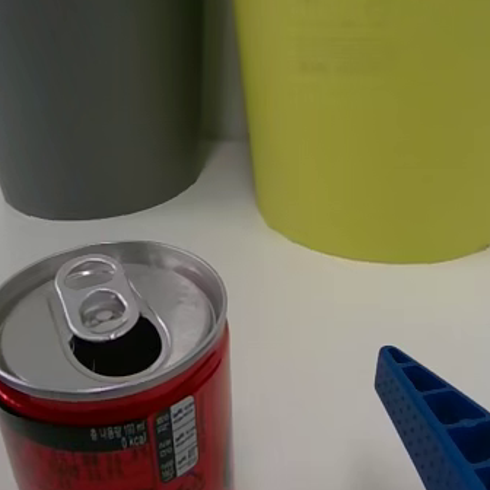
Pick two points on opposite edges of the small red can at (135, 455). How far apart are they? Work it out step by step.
True size ≈ 4.7 cm
Endpoints: (11, 459), (231, 452)
Size in the image = √((231 − 11)² + (459 − 452)²) = 220 px
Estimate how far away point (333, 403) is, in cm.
22.6
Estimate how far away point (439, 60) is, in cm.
25.4
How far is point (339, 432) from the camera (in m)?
0.212
